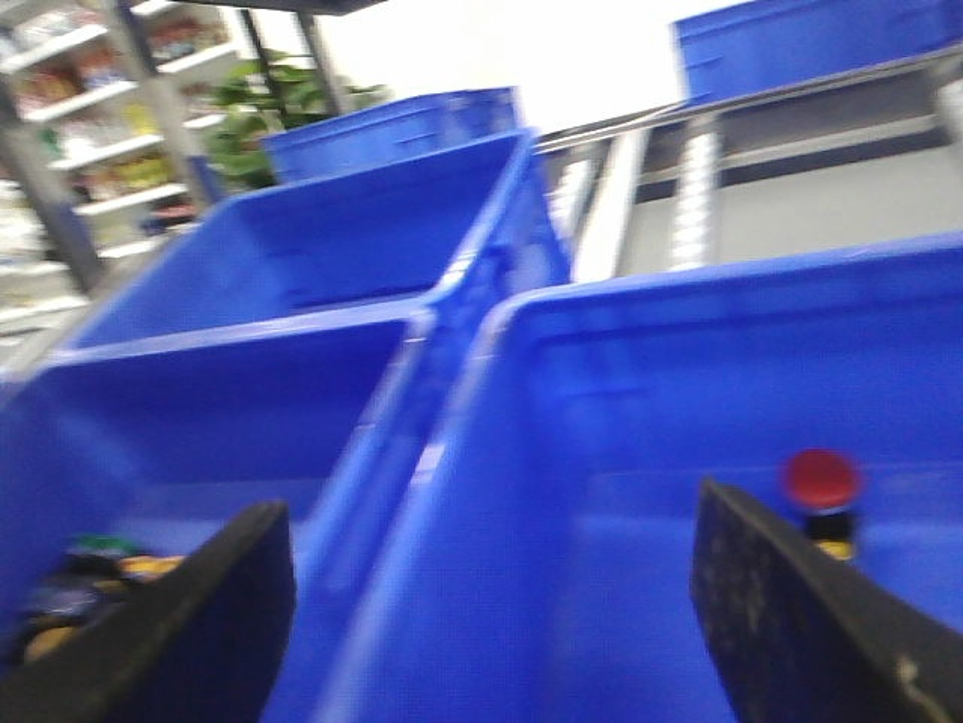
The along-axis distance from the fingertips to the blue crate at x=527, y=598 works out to 26 cm.
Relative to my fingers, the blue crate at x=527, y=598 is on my right.
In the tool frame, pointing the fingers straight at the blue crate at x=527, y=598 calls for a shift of 2 cm right and 22 cm down.
